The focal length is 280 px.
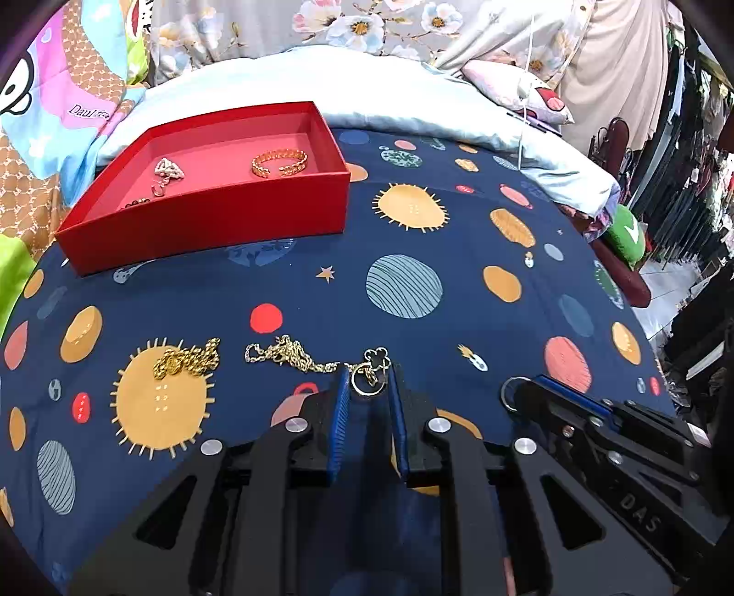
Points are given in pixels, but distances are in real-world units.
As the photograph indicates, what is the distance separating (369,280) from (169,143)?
0.348m

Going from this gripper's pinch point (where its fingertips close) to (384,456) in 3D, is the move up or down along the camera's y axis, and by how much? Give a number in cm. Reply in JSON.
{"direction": "down", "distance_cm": 3.9}

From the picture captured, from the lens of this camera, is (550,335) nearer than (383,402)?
No

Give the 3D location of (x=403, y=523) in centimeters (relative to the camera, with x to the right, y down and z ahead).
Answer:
(1.6, 10.1, 9.6)

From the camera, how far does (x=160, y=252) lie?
162 mm

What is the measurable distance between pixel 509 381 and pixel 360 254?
0.127 metres

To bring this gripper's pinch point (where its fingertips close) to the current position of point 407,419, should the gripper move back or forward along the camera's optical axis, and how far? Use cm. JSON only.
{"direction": "back", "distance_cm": 4.9}

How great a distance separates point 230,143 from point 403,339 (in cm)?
33.2

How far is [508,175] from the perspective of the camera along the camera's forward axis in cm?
35.5

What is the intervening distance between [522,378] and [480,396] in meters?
0.034

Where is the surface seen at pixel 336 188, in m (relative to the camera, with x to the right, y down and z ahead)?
(-0.020, -0.070, 0.170)

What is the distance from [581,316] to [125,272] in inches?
14.45

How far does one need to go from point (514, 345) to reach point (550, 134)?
848 mm

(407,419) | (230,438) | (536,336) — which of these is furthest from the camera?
(536,336)

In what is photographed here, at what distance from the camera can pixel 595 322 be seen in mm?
188

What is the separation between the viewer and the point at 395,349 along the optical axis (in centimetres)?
15.2

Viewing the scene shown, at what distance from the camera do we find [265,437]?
2.81 inches

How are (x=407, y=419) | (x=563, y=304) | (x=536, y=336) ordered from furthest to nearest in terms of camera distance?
1. (x=563, y=304)
2. (x=536, y=336)
3. (x=407, y=419)

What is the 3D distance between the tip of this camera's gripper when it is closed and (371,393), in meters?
0.014

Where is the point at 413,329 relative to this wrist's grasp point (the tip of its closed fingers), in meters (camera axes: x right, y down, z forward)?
(0.027, -0.017, 0.031)

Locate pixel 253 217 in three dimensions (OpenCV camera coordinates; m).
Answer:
(-0.074, -0.053, 0.168)

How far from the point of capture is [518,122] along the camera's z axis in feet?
1.930

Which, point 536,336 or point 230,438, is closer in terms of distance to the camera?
point 230,438

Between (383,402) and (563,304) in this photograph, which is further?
(563,304)

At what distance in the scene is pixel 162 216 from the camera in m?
0.142

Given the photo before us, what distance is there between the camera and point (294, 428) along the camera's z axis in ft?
0.251

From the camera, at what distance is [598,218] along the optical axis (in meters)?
0.617
